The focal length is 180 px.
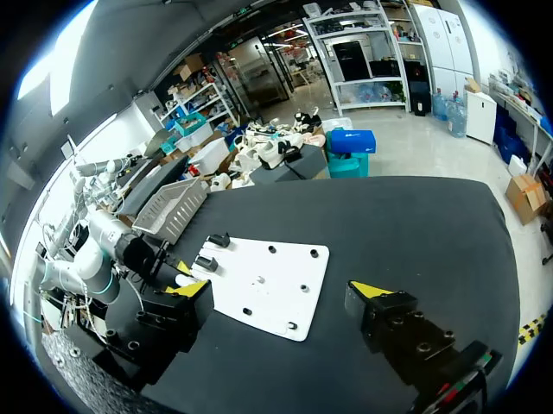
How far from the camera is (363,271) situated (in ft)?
0.811

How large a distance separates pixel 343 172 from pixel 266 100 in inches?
181.63

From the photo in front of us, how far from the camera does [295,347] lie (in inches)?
8.23

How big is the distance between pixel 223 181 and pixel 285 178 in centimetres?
51.9

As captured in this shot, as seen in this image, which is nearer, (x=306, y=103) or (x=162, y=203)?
(x=162, y=203)

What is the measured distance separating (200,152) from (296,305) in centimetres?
199.2

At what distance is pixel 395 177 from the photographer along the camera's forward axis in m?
0.339

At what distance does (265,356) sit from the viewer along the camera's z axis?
21.1 cm

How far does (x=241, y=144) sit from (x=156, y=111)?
15.109ft

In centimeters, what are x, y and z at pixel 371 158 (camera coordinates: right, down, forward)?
(90.6, -57.8, 157.4)

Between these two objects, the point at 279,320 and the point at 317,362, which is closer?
the point at 317,362

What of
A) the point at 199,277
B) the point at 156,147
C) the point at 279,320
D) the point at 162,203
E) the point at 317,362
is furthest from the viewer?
the point at 156,147

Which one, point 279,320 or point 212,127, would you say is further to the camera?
point 212,127

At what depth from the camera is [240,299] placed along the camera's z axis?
0.287 metres

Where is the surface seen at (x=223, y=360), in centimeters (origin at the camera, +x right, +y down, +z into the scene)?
(-9.5, 24.1, 22.1)

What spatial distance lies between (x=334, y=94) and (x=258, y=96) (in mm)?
2949

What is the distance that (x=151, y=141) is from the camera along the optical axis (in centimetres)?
318.0

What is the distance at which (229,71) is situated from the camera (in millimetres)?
2542

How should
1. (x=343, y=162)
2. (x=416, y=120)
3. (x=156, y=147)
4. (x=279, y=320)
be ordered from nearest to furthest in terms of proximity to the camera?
(x=279, y=320) < (x=343, y=162) < (x=416, y=120) < (x=156, y=147)

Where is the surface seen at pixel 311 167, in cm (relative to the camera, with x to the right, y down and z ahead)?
(14.3, -22.5, 80.7)

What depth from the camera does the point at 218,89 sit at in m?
2.662

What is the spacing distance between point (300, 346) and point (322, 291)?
3.57 inches

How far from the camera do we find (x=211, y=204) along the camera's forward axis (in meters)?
0.561
